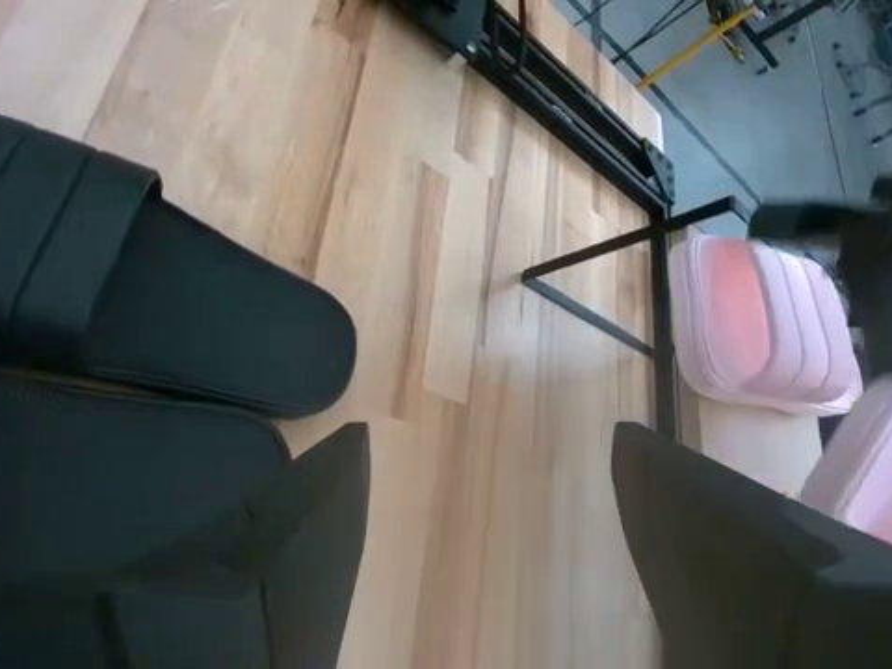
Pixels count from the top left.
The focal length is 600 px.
Prompt: In a copy of this image mirrored left-to-right, is the textured footbed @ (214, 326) to the right or left of the black slide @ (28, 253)?
Response: left

Prompt: To slide the black slide horizontally in the image until it touches the textured footbed, which way does the black slide move, left or right?
Response: right

